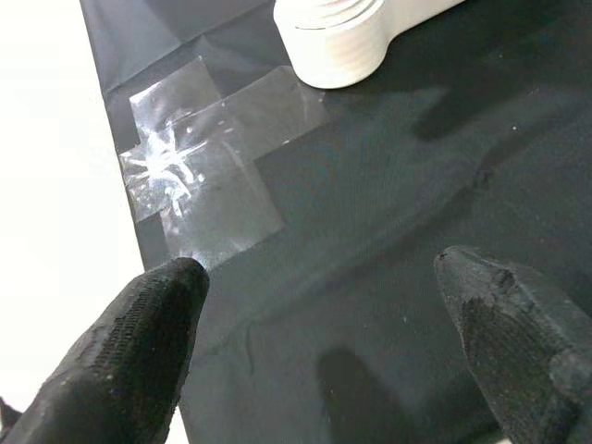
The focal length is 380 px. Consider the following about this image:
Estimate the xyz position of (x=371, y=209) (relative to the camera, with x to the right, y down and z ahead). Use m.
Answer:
(0.036, -0.007, 0.183)

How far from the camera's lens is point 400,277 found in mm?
167

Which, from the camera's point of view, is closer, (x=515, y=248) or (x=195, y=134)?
(x=515, y=248)

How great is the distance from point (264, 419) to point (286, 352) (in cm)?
2.8

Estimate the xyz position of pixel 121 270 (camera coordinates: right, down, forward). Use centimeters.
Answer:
(-10.0, 2.6, 21.4)

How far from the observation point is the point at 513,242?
15.9cm

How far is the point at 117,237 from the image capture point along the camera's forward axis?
225 millimetres

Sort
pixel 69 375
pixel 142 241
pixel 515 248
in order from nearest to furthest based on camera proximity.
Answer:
pixel 69 375 → pixel 515 248 → pixel 142 241

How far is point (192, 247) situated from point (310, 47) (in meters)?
0.121

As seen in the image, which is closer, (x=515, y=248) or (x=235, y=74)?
(x=515, y=248)

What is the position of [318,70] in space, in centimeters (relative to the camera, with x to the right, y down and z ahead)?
(1.2, -8.5, 20.7)

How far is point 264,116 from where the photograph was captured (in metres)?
0.228

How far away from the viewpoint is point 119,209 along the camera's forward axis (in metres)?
0.234

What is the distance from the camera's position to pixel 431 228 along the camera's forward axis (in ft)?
0.561

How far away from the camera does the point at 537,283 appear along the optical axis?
0.222ft

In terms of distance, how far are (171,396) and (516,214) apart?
154 millimetres

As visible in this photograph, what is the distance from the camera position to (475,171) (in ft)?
0.576

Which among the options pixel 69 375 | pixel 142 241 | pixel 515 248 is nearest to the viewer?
pixel 69 375

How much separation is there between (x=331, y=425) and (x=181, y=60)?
257 millimetres

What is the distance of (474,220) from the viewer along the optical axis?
16.7 centimetres

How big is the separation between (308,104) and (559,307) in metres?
0.185

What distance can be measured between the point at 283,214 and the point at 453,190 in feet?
0.274

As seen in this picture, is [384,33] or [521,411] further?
[384,33]
